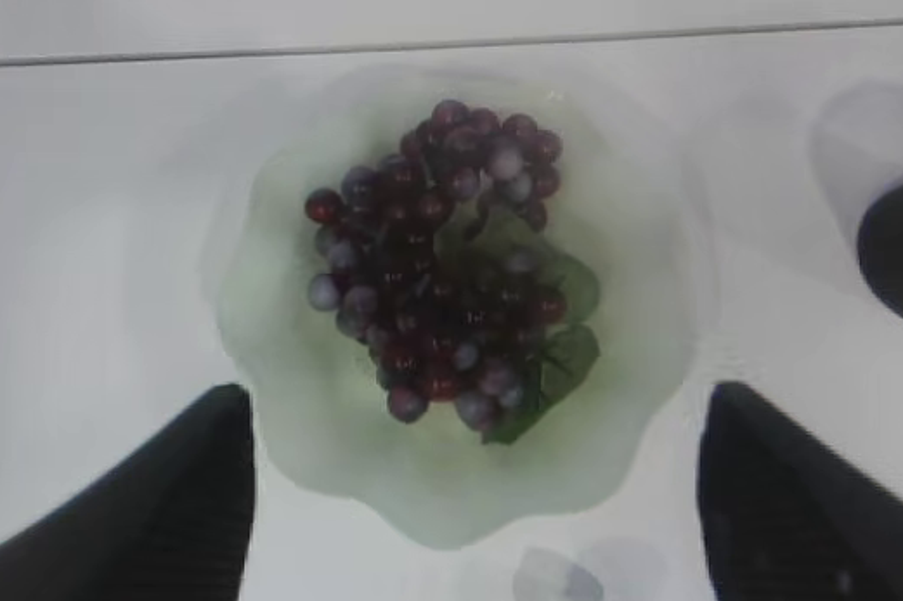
Operator: The grapes seen at x=435, y=290: nearer than 8 inches to the end effector's fingertips?
Robot: No
